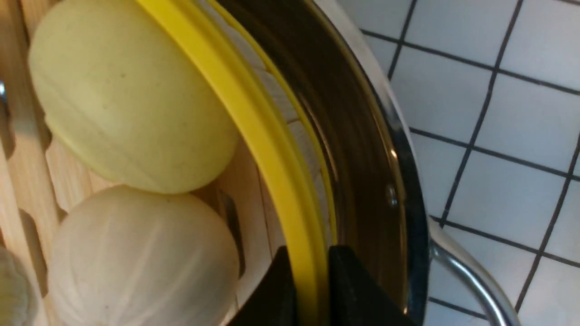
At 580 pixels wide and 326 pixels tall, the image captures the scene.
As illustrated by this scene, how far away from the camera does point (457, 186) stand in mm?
201

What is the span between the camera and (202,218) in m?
0.111

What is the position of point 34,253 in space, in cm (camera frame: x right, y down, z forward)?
(-9.2, 2.9, 14.4)

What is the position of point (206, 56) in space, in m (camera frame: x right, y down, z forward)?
(-0.018, -0.022, 0.079)

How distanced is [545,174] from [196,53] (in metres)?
0.180

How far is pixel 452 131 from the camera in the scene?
0.657 feet

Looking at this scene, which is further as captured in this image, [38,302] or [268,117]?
[38,302]

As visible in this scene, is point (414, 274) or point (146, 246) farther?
point (414, 274)

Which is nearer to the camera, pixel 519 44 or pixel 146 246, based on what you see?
pixel 146 246

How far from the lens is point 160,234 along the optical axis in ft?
0.336

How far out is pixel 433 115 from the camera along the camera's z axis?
0.201m

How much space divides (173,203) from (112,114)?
0.028m

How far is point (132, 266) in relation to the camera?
3.95 inches

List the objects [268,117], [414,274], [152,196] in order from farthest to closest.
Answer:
[414,274] → [152,196] → [268,117]

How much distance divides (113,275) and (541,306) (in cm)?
19.3

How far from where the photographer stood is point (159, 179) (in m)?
0.101

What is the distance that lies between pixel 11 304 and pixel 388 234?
134 millimetres

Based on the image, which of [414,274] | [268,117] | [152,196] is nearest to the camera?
[268,117]

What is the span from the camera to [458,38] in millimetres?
198

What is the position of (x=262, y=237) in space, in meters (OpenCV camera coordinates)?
(-0.011, 0.021, 0.129)

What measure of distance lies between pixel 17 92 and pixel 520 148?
206 millimetres

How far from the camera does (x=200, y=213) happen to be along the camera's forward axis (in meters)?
0.111

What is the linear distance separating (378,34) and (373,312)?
15.9 cm
